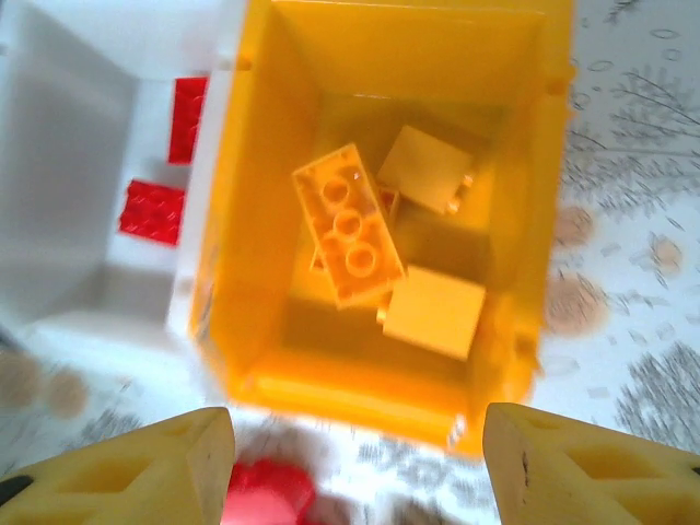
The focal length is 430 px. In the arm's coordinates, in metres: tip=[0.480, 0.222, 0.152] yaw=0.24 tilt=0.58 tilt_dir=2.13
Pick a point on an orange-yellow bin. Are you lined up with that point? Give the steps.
Orange-yellow bin: at (246, 219)
Going straight down, the gripper lands at: (407, 359)
Offset right in the picture ≈ -0.058 m
Offset up in the picture ≈ 0.063 m
Picture right, in the arm's axes = (cos(yaw), sin(yaw)) = (cos(0.24), sin(0.24)) = (0.971, 0.238)
Picture up, in the arm's axes = (-sin(yaw), cos(yaw)) = (-0.238, 0.971)
Move = offset right × picture right + offset up × picture up = -0.058 × (0.971, 0.238) + 0.063 × (-0.238, 0.971) = (-0.071, 0.047) m
Target = tip + move = (0.480, 0.222) + (-0.071, 0.047) = (0.409, 0.269) m
Length of the move = √((-0.071)² + 0.047²) = 0.085 m
Lined up (within 0.02 m)? 0.085 ≥ 0.02, so no
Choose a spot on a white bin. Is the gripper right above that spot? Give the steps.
White bin: at (66, 164)
Going straight down, the gripper lands at: (407, 359)
Offset right in the picture ≈ -0.172 m
Offset up in the picture ≈ 0.104 m
Picture right, in the arm's axes = (cos(yaw), sin(yaw)) = (cos(0.24), sin(0.24)) = (0.971, 0.238)
Picture up, in the arm's axes = (-sin(yaw), cos(yaw)) = (-0.238, 0.971)
Move = offset right × picture right + offset up × picture up = -0.172 × (0.971, 0.238) + 0.104 × (-0.238, 0.971) = (-0.192, 0.060) m
Target = tip + move = (0.480, 0.222) + (-0.192, 0.060) = (0.288, 0.282) m
Length of the move = √((-0.192)² + 0.060²) = 0.201 m
Lined up (within 0.02 m)? 0.201 ≥ 0.02, so no
